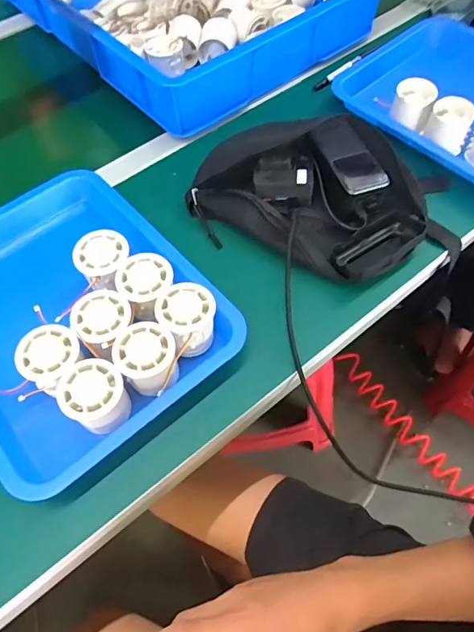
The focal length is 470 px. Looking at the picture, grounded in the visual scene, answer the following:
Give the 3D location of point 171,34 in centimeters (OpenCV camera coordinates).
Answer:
(-9.9, -42.9, 72.3)

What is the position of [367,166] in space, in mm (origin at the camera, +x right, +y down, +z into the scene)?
(154, -177, 556)

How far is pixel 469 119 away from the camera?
1.975 ft

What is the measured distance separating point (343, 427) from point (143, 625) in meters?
0.655

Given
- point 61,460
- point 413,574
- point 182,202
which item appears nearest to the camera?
point 413,574

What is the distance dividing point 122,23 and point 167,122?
21.3cm

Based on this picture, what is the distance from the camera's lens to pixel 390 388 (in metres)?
1.195

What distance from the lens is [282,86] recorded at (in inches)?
28.77

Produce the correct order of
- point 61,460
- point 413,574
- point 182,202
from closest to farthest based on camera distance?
point 413,574 → point 61,460 → point 182,202

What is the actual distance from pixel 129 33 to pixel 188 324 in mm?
517

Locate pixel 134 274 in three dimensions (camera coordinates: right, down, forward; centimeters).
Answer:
(-10.5, -4.2, 47.8)

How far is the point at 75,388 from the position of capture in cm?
41.5

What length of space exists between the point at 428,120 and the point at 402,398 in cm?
75.3

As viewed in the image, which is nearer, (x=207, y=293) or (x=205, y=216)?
(x=207, y=293)

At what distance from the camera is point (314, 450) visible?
1088 millimetres

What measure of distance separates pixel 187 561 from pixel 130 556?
0.423 ft

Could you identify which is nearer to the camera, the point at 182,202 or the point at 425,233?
the point at 425,233

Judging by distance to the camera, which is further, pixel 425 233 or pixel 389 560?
pixel 425 233

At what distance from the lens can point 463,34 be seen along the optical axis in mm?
736

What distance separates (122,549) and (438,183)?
970 millimetres

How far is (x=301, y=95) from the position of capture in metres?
0.723

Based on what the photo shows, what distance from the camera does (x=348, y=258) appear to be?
52.7cm

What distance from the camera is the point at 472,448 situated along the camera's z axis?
109.1 centimetres
